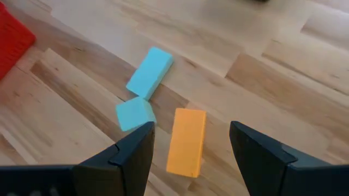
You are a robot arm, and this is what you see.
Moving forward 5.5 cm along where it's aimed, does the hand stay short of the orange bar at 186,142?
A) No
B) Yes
A
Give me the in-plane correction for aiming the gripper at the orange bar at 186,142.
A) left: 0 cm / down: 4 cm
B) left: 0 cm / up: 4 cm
A
